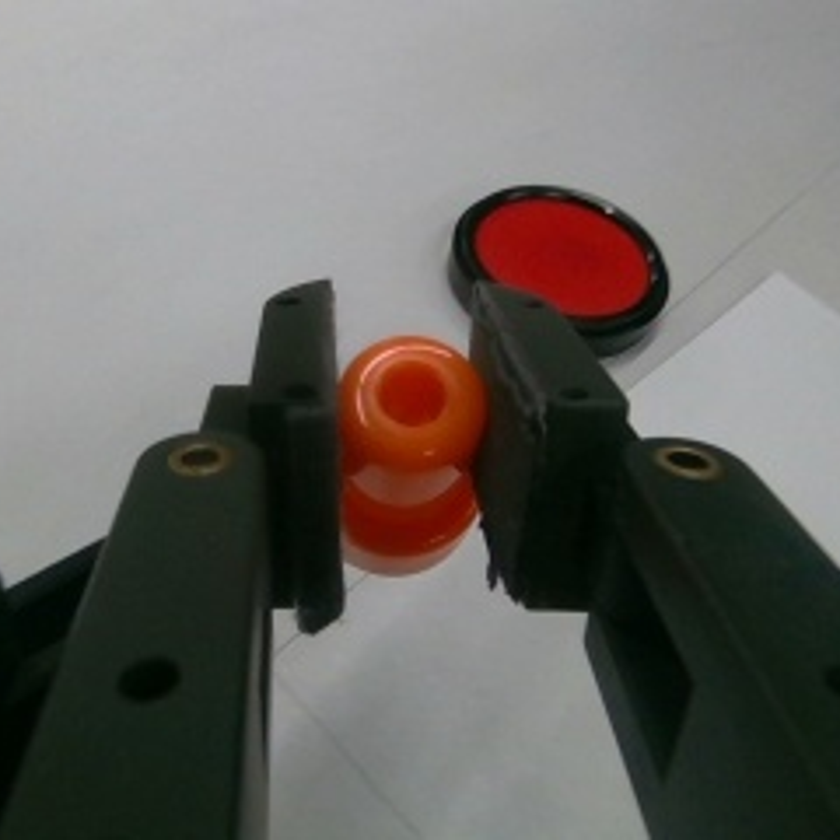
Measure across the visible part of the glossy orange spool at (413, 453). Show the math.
Real size ≈ 3.4 cm
Endpoints: (413, 337), (413, 568)
Apparent size = 568 - 337 = 231 px
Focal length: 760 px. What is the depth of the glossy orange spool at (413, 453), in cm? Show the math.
Distance = focal length × real size / apparent size = 760 × 3.4 / 231 = 11.2 cm
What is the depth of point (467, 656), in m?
0.17
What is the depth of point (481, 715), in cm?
16.1
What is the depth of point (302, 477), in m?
0.08
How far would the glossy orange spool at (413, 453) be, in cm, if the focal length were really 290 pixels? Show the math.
Distance = focal length × real size / apparent size = 290 × 3.4 / 231 = 4.3 cm
